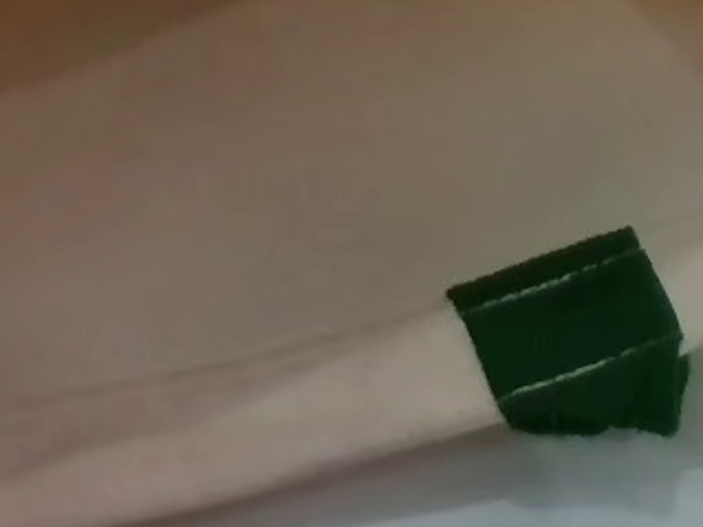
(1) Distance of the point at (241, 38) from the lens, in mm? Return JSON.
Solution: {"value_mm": 299}
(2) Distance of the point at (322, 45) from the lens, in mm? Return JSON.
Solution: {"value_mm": 296}
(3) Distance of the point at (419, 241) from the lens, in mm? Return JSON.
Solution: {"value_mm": 255}
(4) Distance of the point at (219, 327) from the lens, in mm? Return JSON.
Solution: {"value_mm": 245}
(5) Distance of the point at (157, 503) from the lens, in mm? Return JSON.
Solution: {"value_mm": 226}
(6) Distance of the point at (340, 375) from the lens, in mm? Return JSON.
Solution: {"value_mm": 236}
